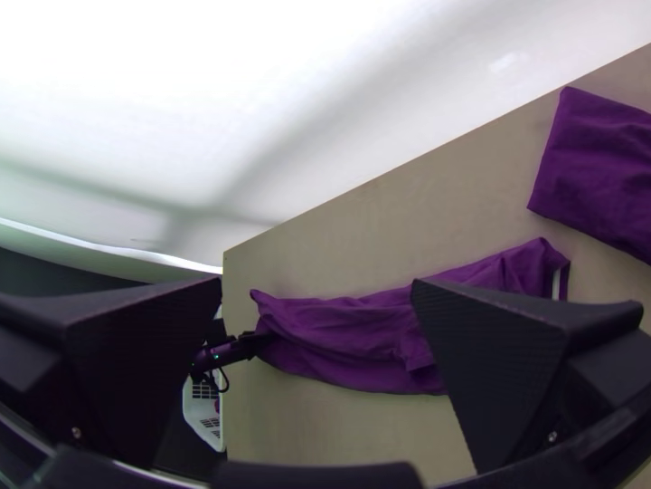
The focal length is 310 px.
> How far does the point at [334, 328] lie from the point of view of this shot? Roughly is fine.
Depth: 53 cm.
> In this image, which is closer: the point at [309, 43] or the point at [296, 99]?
Pretty sure it's the point at [309, 43].
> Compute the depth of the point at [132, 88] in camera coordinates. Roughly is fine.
Depth: 37 cm.
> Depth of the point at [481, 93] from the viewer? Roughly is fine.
The point at [481, 93] sits about 43 cm away.
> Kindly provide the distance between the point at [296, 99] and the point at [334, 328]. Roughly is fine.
My estimate is 38 cm.
